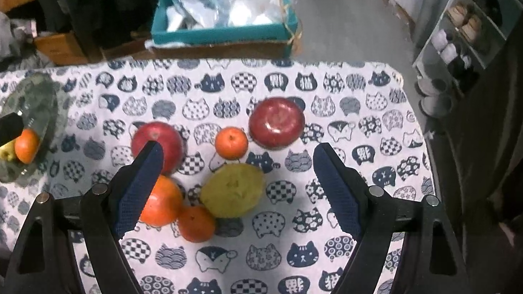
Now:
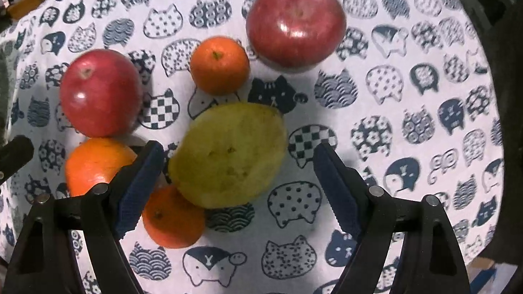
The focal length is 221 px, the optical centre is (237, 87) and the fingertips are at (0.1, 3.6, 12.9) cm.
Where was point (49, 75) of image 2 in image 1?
[106, 125]
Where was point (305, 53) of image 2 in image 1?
[279, 141]
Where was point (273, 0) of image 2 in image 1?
[265, 111]
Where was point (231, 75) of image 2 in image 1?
[237, 149]
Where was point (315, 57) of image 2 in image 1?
[285, 143]
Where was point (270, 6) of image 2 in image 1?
[263, 114]
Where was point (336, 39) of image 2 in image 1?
[297, 134]
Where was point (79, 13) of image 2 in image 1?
[132, 86]
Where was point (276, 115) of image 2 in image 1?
[261, 171]
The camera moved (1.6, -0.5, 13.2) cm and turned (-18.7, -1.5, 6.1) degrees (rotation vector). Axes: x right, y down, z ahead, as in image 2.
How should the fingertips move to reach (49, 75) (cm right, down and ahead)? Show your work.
Match in image 1: (106, 125)
Lens distortion: too large to triangulate
Depth ≈ 18.2 cm
Right of the camera ≈ -21.4 cm
Down from the camera ≈ -1.4 cm
From the fingertips = (right, down, depth) − fingertips = (-21.4, -1.4, 18.2) − (0.1, 3.6, 12.9) = (-21.5, -5.0, 5.3) cm
Between the fingers? no
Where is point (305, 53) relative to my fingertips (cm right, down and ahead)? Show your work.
Match in image 1: (279, 141)
Lens distortion: too large to triangulate
Depth ≈ 13.9 cm
Right of the camera ≈ 4.5 cm
Down from the camera ≈ -2.2 cm
From the fingertips = (right, down, depth) − fingertips = (4.5, -2.2, 13.9) − (0.1, 3.6, 12.9) = (4.4, -5.8, 1.0) cm
Between the fingers? no
